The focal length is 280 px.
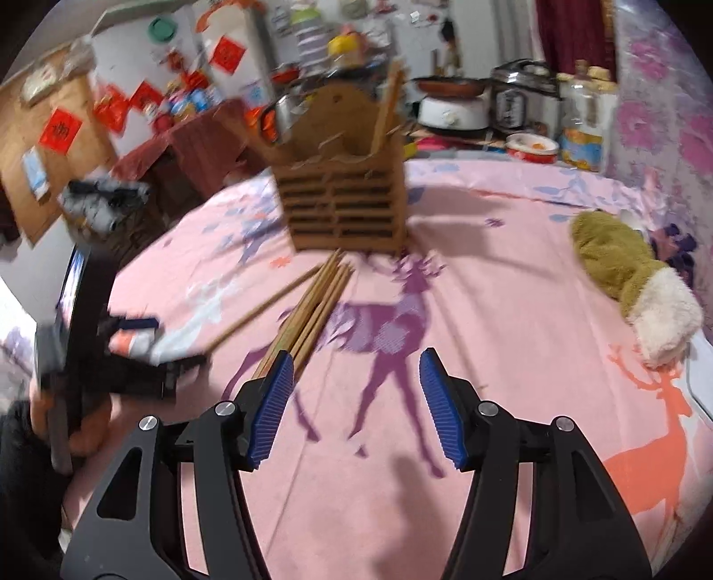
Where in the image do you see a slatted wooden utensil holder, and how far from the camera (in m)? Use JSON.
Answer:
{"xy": [345, 200], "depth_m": 0.282}

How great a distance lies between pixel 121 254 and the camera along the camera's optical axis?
57.98 inches

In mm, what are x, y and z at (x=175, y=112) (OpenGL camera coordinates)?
(-1184, 1124, -1222)

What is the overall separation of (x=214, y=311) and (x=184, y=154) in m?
1.629

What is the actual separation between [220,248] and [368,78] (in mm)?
325

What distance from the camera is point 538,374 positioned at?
0.164m

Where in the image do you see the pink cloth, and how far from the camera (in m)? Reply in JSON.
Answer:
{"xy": [512, 312], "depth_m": 0.212}

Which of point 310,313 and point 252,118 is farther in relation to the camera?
point 252,118

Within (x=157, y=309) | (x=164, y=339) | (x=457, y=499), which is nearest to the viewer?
(x=457, y=499)

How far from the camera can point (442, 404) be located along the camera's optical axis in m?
0.085

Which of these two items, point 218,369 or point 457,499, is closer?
point 457,499

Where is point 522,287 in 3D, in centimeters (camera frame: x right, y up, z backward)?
(16.1, -0.1, -23.2)

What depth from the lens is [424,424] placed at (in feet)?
0.521

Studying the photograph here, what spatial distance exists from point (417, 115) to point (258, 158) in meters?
1.692

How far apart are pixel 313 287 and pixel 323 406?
0.428 feet

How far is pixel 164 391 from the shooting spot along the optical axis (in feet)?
0.511

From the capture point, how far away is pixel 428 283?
0.257m

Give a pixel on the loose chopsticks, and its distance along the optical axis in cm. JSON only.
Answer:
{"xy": [311, 312], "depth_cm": 25.6}

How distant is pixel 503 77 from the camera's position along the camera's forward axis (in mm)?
571

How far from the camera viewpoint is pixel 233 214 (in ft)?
1.636
